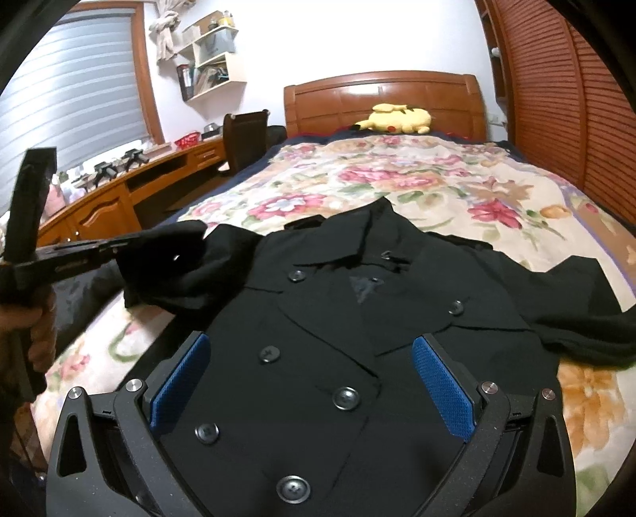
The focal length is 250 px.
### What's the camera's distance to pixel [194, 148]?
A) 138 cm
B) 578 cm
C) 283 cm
A

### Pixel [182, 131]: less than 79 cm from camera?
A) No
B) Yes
A

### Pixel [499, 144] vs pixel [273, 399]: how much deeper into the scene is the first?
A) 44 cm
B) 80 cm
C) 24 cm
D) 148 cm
B

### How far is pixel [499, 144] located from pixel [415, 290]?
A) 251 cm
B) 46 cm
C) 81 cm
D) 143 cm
D

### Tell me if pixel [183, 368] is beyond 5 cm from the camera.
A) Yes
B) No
A

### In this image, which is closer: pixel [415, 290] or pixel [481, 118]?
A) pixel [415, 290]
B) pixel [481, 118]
A

